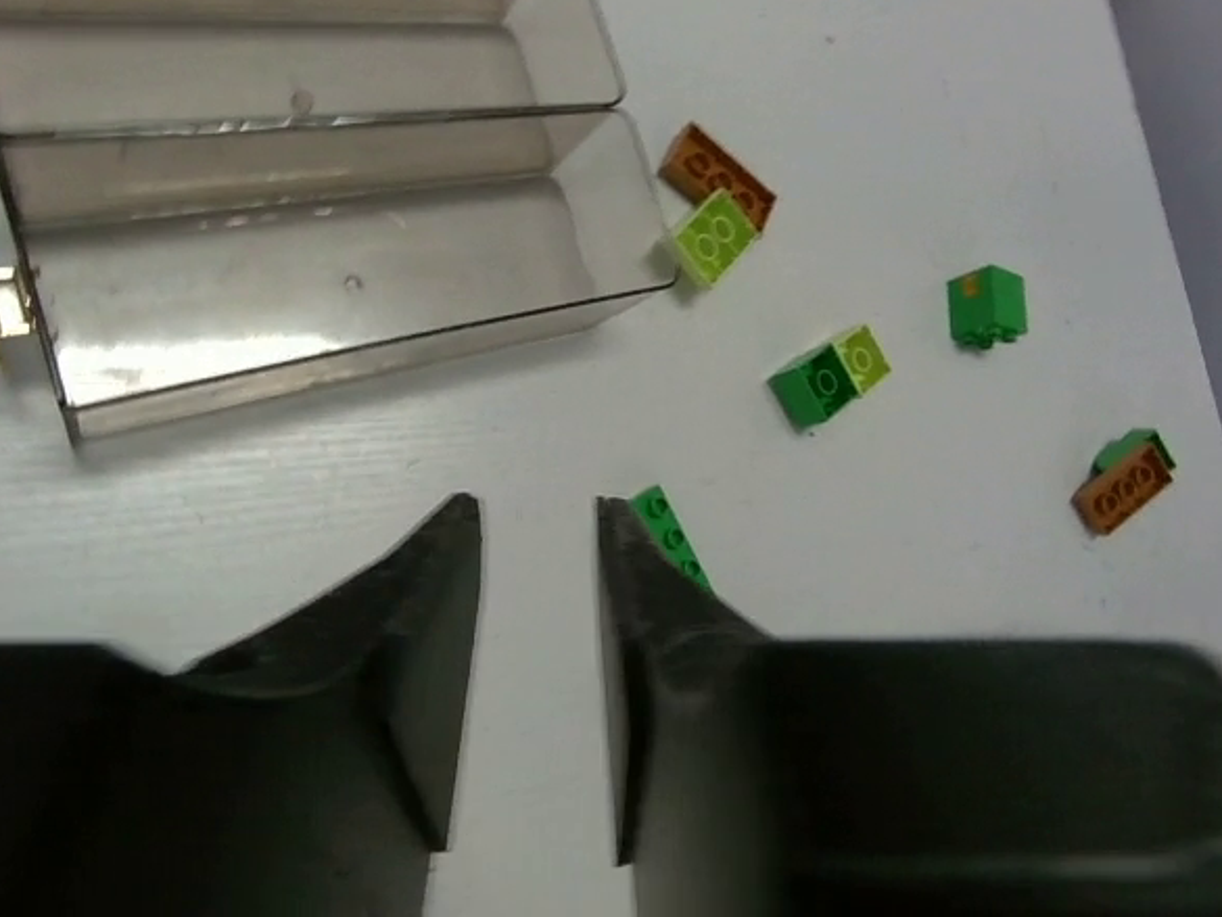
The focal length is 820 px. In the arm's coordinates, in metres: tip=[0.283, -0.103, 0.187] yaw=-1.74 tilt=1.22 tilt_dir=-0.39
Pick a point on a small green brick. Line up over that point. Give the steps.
Small green brick: pixel (715, 232)
Spot straight below the gripper: (307, 583)
Gap right in the picture ≈ 0.180 m
Gap up in the picture ≈ 0.179 m
Picture right, in the arm's axes = (cos(yaw), sin(yaw)) = (cos(-1.74), sin(-1.74)) = (-0.168, -0.986)
Picture up, in the arm's axes = (-sin(yaw), cos(yaw)) = (0.986, -0.168)
Move = gap right × picture right + gap up × picture up = 0.180 × (-0.168, -0.986) + 0.179 × (0.986, -0.168) = (0.146, -0.208) m
Goal = tip + move = (0.283, -0.103) + (0.146, -0.208) = (0.429, -0.311) m
Length of the move = √(0.146² + (-0.208)²) = 0.254 m
Lined up before moving (within 0.02 m)? 0.254 ≥ 0.02, so no
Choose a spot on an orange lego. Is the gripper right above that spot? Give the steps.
Orange lego: pixel (696, 166)
Spot straight below the gripper: (307, 583)
Gap right in the picture ≈ 0.176 m
Gap up in the picture ≈ 0.220 m
Picture right, in the arm's axes = (cos(yaw), sin(yaw)) = (cos(-1.74), sin(-1.74)) = (-0.168, -0.986)
Picture up, in the arm's axes = (-sin(yaw), cos(yaw)) = (0.986, -0.168)
Move = gap right × picture right + gap up × picture up = 0.176 × (-0.168, -0.986) + 0.220 × (0.986, -0.168) = (0.187, -0.210) m
Goal = tip + move = (0.283, -0.103) + (0.187, -0.210) = (0.470, -0.313) m
Length of the move = √(0.187² + (-0.210)²) = 0.281 m
Lined up (within 0.02 m)? 0.281 ≥ 0.02, so no
